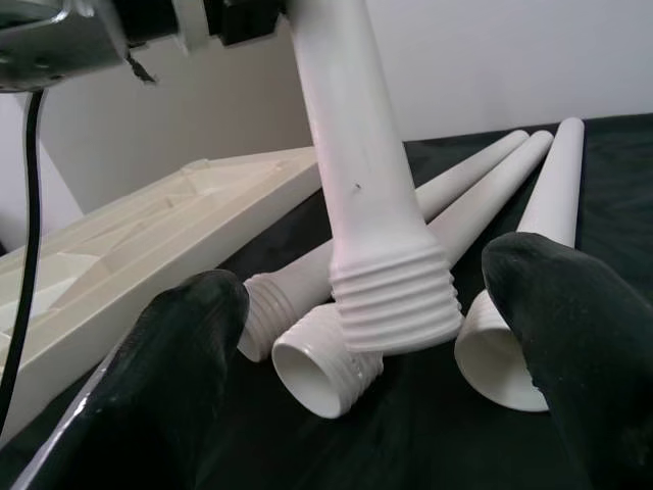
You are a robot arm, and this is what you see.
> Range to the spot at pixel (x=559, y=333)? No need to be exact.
The image puts the spot at pixel (x=559, y=333) at a depth of 69 mm.
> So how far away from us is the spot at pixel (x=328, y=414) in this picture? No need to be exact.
The depth of the spot at pixel (x=328, y=414) is 179 mm.
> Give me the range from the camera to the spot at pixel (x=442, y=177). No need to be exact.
The spot at pixel (x=442, y=177) has a depth from the camera of 359 mm.
